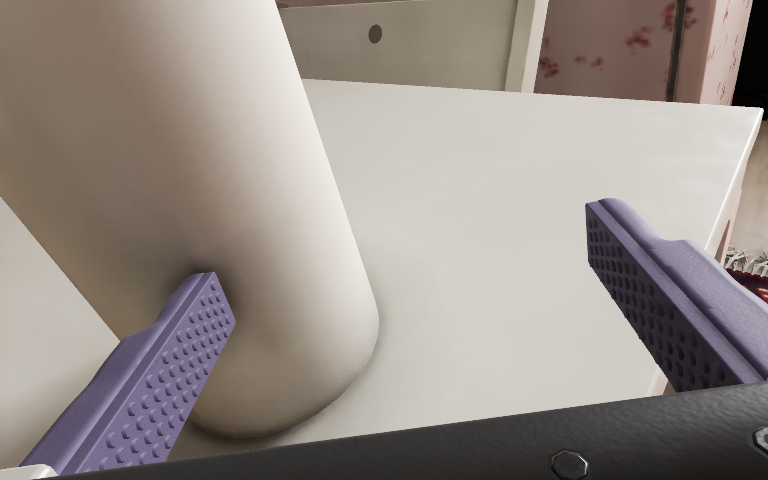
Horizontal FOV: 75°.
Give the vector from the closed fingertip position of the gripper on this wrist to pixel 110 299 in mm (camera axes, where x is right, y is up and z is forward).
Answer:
(-94, -12, 13)

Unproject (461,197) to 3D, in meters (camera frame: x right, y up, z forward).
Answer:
(0.049, 0.027, 0.314)

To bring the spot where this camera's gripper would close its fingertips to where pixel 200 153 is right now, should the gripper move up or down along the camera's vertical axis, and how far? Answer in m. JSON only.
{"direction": "up", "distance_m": 0.032}

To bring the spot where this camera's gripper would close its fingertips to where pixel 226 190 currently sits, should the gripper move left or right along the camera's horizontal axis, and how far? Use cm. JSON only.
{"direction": "left", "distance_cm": 5.1}

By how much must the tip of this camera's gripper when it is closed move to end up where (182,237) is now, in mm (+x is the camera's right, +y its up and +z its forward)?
(-64, 9, -2)

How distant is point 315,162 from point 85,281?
85 millimetres

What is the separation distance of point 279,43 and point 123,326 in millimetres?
111

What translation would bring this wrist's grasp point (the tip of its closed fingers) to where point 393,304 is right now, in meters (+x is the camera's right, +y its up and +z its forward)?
(0.001, -0.025, 0.102)

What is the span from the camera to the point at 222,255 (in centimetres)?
15.8

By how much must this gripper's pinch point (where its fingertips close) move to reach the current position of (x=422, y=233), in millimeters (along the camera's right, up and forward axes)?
(18, 12, 142)

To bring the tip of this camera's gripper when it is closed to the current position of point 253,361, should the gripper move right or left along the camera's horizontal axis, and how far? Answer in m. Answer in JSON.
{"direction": "left", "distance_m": 0.052}

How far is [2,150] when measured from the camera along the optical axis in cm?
13.1

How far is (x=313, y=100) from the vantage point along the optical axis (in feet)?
1.658

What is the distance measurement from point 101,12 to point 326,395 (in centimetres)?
15.8

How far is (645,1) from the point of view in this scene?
98.6cm

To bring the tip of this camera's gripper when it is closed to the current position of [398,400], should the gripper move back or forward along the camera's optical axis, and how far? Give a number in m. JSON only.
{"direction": "forward", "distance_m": 0.057}

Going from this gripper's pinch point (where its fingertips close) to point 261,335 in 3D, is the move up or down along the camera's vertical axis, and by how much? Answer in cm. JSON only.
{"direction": "down", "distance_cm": 2.6}

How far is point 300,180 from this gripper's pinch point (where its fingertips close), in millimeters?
47

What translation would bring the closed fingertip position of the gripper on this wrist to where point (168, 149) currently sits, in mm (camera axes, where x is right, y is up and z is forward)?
(-63, 33, -17)

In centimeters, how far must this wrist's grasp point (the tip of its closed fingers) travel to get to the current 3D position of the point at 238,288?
5.5
